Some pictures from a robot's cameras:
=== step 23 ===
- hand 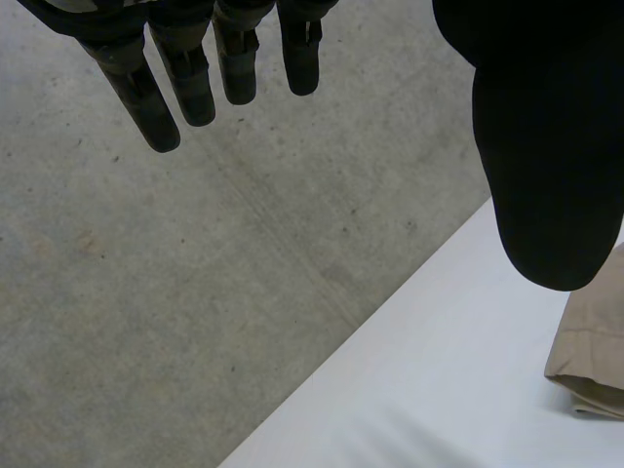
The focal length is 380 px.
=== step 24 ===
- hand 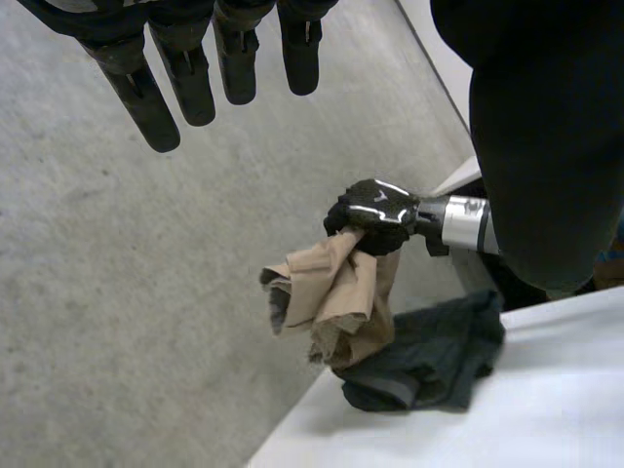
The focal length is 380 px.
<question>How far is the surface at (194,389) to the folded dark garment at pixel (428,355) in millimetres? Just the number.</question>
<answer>416</answer>
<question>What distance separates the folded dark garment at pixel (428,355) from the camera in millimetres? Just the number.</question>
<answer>523</answer>
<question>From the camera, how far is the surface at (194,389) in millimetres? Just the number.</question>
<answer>680</answer>
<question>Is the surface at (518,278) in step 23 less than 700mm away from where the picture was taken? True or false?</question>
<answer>True</answer>
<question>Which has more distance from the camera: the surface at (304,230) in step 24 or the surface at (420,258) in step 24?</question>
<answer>surface at (420,258) in step 24</answer>
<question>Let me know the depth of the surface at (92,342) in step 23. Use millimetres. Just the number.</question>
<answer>583</answer>
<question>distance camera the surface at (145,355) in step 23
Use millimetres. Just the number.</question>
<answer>601</answer>
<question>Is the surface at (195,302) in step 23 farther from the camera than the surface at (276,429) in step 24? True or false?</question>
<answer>False</answer>
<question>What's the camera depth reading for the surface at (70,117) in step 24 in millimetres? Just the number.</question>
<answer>699</answer>
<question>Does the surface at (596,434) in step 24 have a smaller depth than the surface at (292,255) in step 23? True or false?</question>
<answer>True</answer>
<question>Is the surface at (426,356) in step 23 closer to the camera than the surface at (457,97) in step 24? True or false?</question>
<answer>True</answer>
